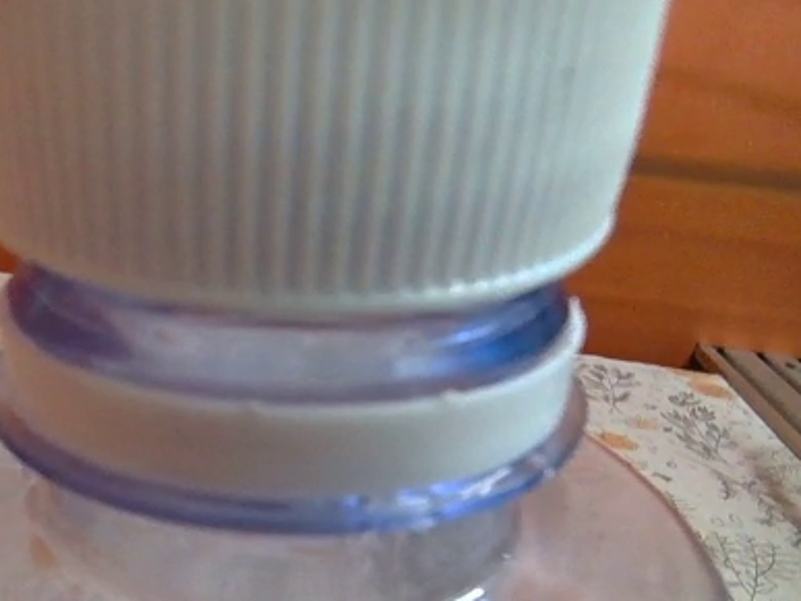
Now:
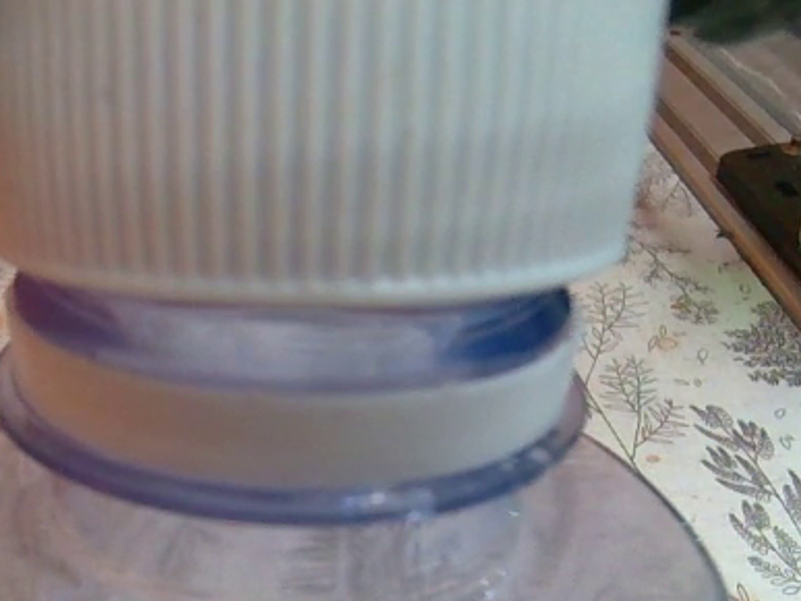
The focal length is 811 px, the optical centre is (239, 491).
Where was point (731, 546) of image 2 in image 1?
out of view
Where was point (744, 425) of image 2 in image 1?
out of view
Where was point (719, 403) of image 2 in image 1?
out of view
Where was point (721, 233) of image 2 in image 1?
out of view
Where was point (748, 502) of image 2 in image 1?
out of view
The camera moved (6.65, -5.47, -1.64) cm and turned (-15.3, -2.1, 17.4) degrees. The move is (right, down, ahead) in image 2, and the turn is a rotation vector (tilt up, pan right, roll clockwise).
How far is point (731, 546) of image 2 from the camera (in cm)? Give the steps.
In image 1: out of view, so can't triangulate
Depth ≈ 25.4 cm
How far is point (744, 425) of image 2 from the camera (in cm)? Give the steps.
In image 1: out of view, so can't triangulate
Depth ≈ 28.7 cm
